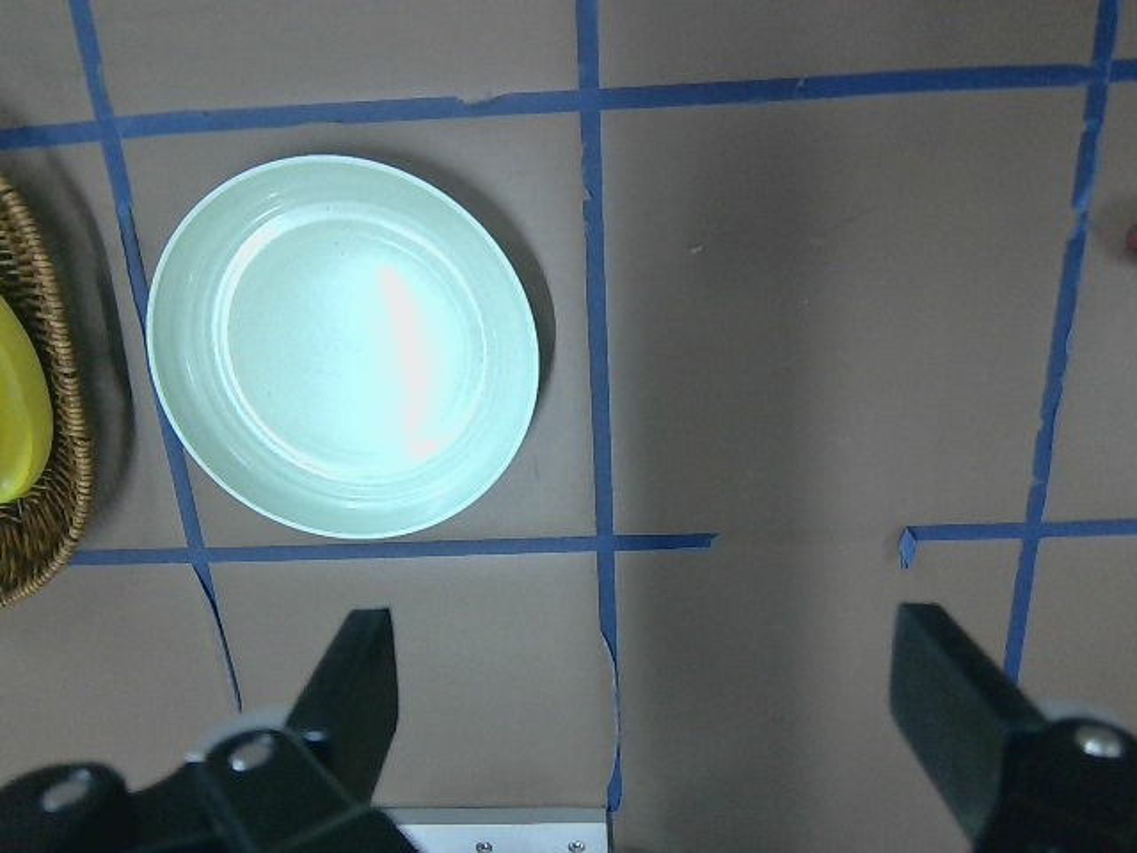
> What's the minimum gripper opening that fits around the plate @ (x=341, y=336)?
19.6 cm
